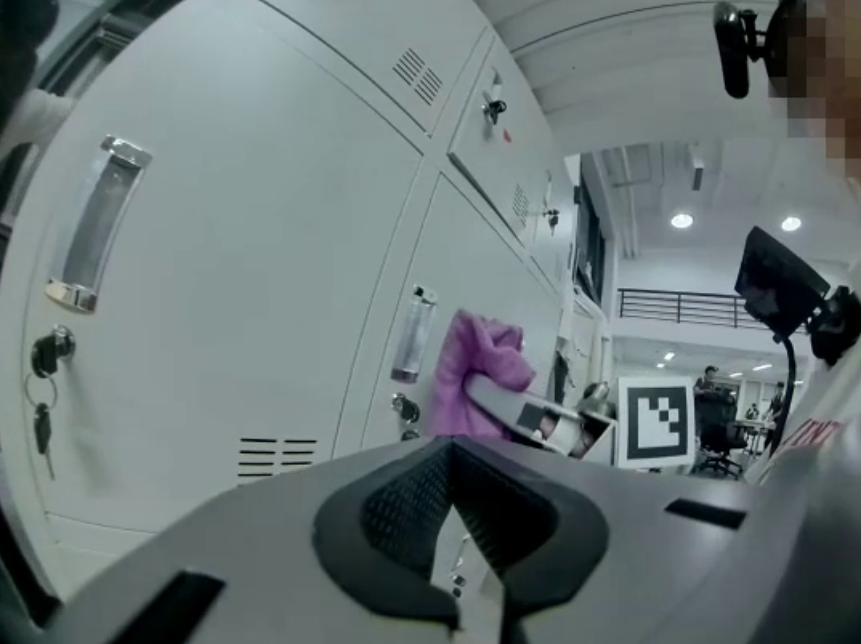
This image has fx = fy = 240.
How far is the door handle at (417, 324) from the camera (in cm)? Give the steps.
Actual span ≈ 10.8 cm
Opposite edges: (402, 382), (426, 290)
Span in pixels = √((426 − 402)² + (382 − 290)²) = 95 px
Distance = focal length × actual span / span in pixels = 240 × 10.8 / 95 = 27.3 cm
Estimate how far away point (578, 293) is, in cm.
155.1
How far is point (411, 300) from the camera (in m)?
0.263
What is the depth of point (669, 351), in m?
5.047
